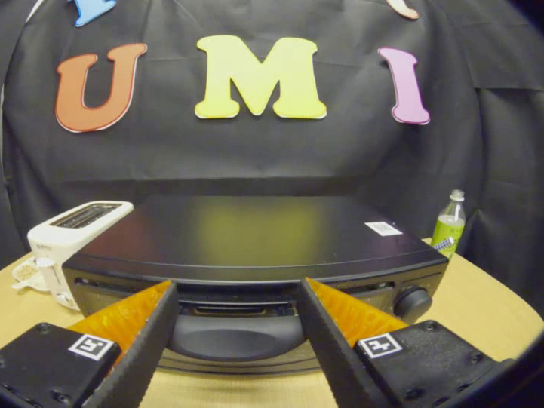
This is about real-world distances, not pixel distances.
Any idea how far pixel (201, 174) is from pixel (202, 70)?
~33.1 centimetres
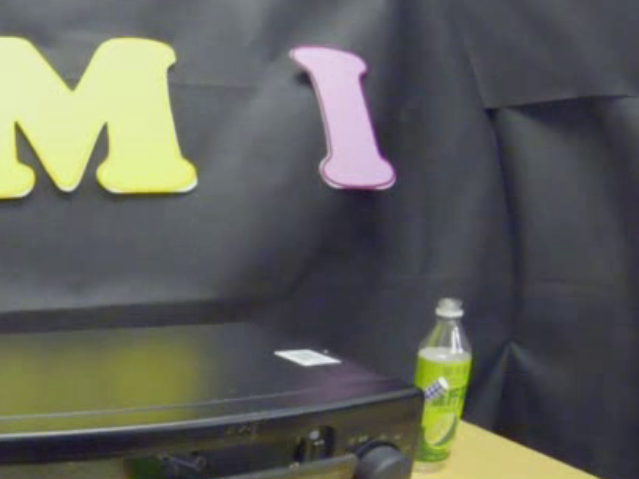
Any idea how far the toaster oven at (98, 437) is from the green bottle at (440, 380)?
~41.6 centimetres
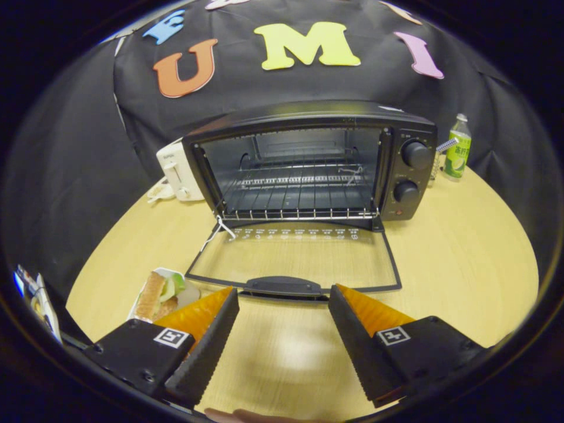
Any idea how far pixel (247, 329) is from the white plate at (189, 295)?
~8.7 centimetres
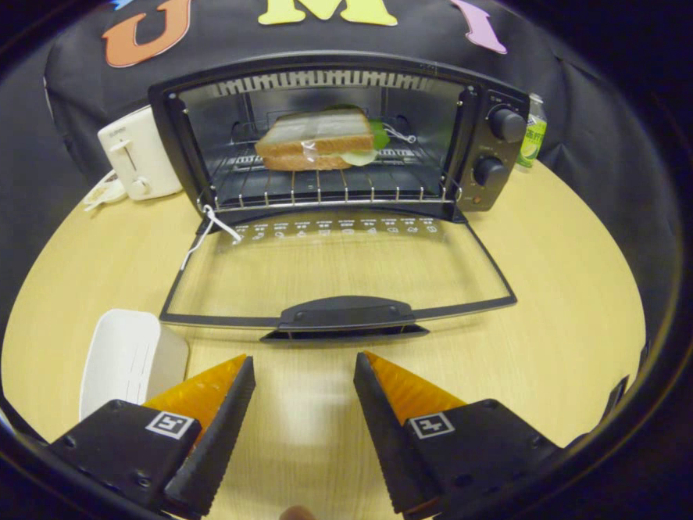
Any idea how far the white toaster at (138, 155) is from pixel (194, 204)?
~14.5 centimetres
